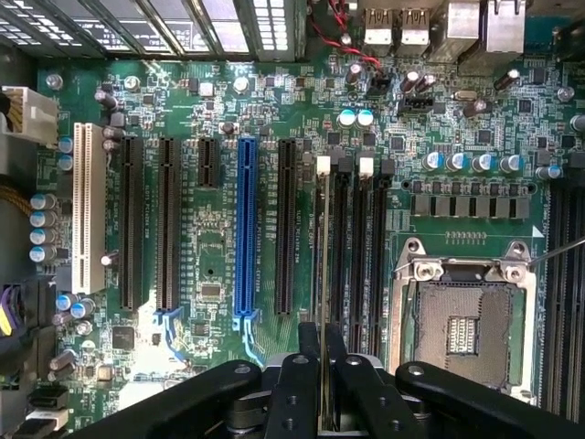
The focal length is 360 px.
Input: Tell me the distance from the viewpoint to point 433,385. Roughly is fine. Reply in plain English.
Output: Somewhere near 93 millimetres.
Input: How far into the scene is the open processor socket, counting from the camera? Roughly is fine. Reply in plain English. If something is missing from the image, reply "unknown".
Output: It's 190 millimetres away.
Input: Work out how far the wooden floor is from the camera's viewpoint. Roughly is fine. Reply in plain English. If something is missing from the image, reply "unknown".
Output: unknown
